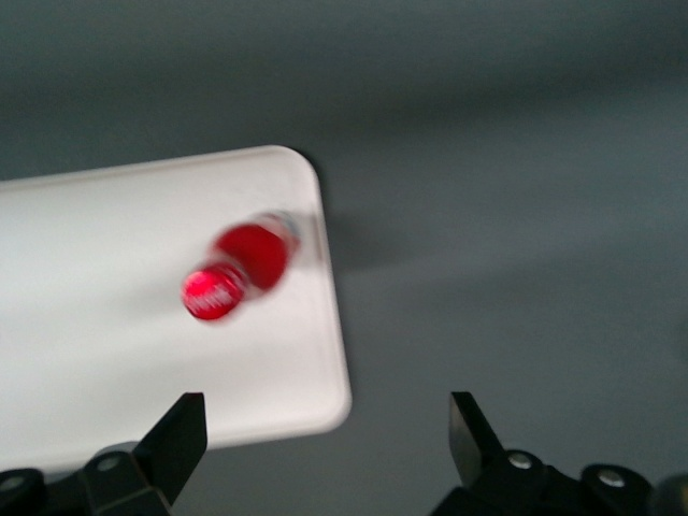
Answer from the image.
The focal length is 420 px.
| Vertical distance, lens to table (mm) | 369 |
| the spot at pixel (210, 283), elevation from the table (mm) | 149 |
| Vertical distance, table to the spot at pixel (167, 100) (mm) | 0 |
